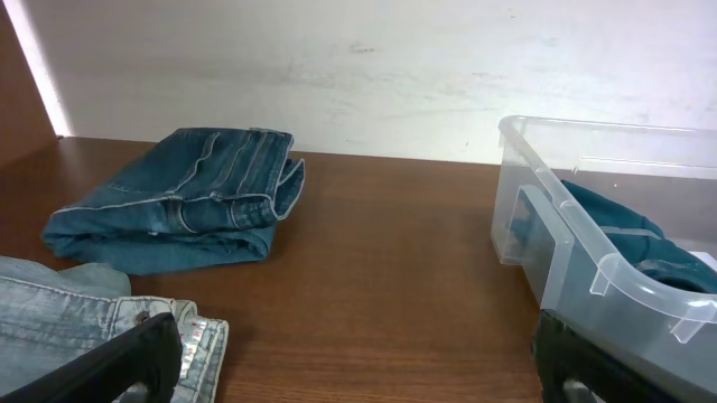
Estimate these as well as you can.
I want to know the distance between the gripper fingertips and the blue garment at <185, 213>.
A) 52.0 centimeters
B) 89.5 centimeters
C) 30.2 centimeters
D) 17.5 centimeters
C) 30.2 centimeters
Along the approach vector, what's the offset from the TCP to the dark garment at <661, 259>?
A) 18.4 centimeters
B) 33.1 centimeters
A) 18.4 centimeters
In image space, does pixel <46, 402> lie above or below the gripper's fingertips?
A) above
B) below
B) below
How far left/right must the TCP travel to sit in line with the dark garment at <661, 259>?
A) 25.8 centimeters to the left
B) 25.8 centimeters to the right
B) 25.8 centimeters to the right
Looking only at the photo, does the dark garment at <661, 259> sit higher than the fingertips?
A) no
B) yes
B) yes
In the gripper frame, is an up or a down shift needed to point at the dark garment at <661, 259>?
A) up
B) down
B) down
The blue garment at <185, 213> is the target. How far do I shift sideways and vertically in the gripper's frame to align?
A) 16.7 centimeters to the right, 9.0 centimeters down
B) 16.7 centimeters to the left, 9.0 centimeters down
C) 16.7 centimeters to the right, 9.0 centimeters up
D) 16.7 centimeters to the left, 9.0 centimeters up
B) 16.7 centimeters to the left, 9.0 centimeters down
